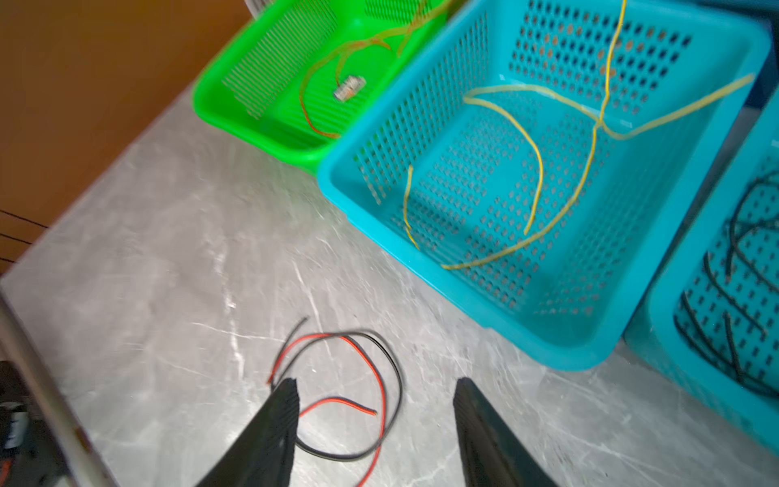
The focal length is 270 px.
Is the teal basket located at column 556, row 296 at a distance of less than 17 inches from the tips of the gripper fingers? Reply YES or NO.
YES
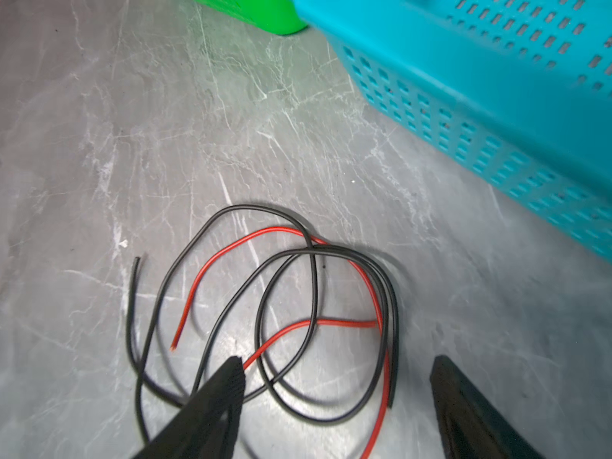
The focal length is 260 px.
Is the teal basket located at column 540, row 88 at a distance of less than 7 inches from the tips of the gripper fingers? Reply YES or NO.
YES
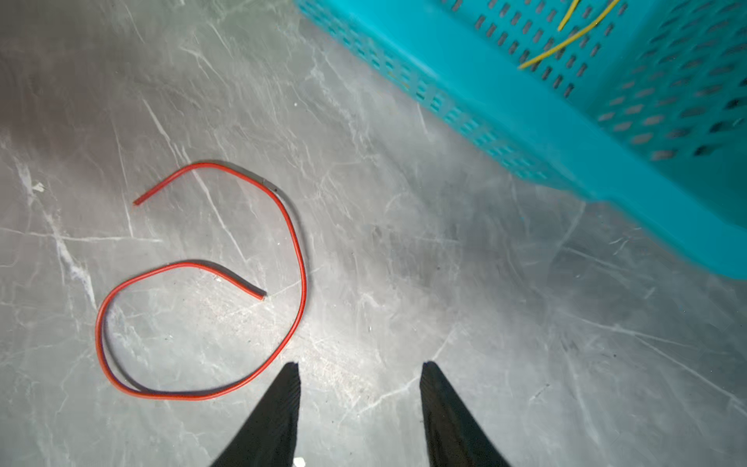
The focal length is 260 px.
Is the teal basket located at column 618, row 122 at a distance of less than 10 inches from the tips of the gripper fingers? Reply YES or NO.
YES
